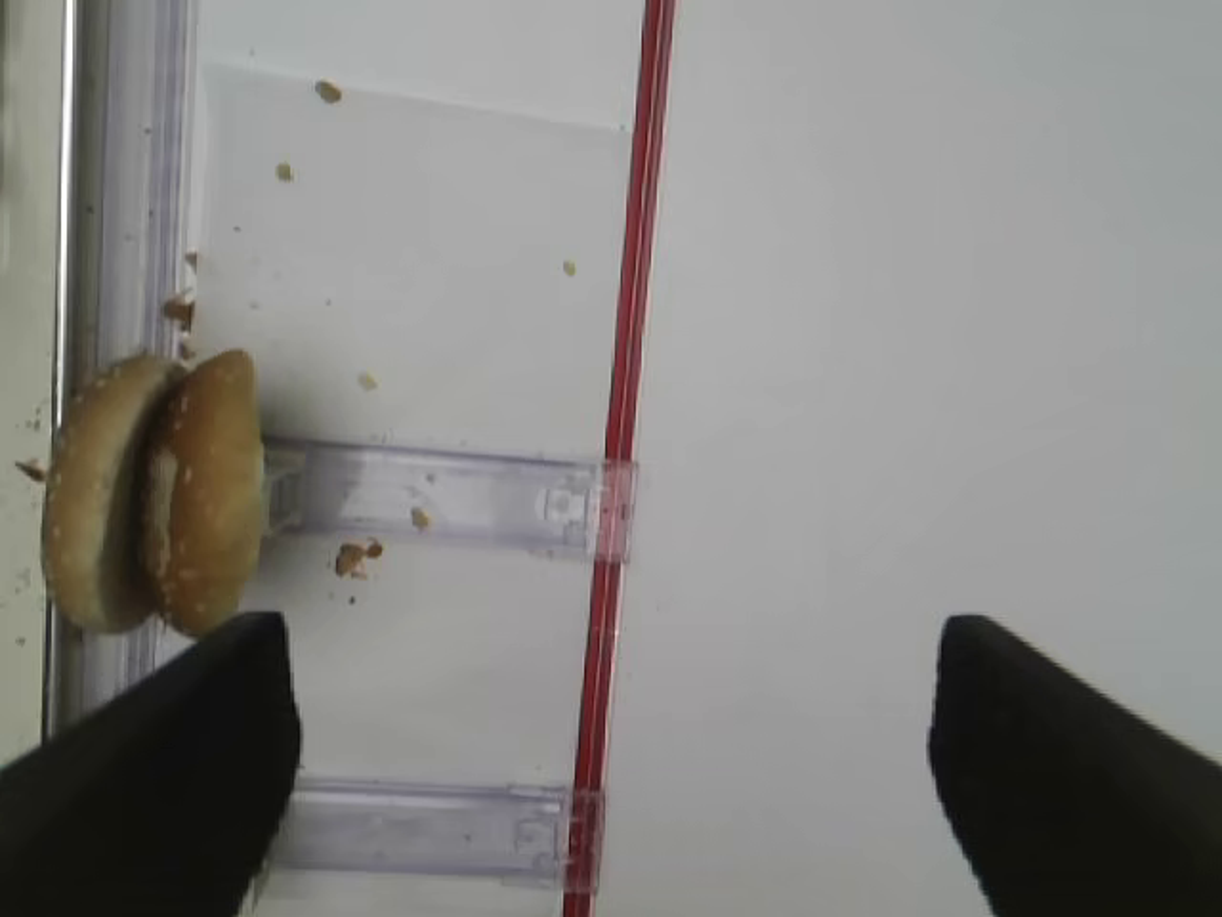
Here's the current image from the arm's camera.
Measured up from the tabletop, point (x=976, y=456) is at 0.0 inches.
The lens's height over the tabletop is 13.4 inches.
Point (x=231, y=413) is 2.9 inches above the tabletop.
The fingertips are 8.8 inches off the tabletop.
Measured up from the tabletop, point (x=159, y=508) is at 2.9 inches.
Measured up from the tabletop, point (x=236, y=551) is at 3.2 inches.
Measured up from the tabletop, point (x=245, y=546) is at 3.1 inches.
